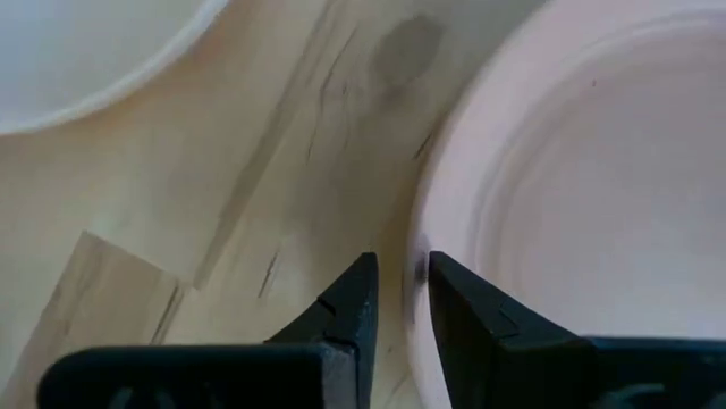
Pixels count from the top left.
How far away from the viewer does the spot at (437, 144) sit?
122 millimetres
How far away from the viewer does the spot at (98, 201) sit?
121 millimetres
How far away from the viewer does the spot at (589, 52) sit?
117 millimetres
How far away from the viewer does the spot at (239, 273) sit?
126 millimetres
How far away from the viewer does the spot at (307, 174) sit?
123 millimetres
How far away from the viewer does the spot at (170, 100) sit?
119 millimetres
